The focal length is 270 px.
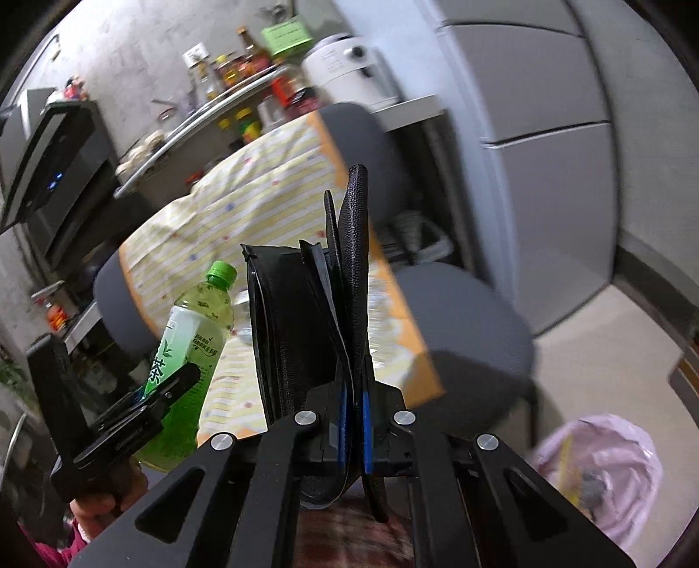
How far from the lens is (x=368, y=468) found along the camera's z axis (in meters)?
0.063

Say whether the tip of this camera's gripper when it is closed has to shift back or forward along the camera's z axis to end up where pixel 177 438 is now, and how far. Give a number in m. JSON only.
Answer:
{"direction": "forward", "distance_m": 0.036}

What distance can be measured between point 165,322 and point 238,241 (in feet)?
0.996

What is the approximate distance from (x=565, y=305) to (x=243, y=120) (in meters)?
1.241

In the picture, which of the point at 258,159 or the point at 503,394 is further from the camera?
the point at 258,159

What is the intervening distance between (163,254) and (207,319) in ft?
1.435

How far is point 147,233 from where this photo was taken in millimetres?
494

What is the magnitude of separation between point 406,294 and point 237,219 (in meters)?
0.348

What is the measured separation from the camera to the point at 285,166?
0.458 metres

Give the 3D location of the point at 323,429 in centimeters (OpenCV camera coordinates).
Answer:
(-0.9, 4.0, 7.5)

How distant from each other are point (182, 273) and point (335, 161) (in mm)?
402

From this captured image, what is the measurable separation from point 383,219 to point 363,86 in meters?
0.448

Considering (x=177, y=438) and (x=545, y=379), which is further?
(x=545, y=379)

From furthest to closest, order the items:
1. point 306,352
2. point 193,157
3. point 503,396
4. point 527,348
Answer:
point 193,157 > point 527,348 > point 503,396 > point 306,352

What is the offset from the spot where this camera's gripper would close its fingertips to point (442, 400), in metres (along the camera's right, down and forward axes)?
(0.092, 0.070, 0.125)

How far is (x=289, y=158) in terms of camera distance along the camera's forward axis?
1.492 ft

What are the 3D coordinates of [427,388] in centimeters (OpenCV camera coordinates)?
(8.2, 9.9, 27.5)

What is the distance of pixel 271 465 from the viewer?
56 millimetres

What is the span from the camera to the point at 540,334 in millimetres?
726

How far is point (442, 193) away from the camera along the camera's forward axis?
65.2 centimetres

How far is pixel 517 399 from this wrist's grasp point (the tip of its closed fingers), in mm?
201

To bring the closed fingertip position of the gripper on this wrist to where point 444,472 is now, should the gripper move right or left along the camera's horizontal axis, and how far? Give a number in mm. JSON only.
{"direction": "right", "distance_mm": 21}

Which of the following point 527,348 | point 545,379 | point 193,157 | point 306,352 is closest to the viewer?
point 306,352

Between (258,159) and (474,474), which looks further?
(258,159)

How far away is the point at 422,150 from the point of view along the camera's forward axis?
61.9cm

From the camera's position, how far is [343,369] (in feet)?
0.322

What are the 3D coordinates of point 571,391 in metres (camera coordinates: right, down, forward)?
(0.614, 0.262, 0.536)
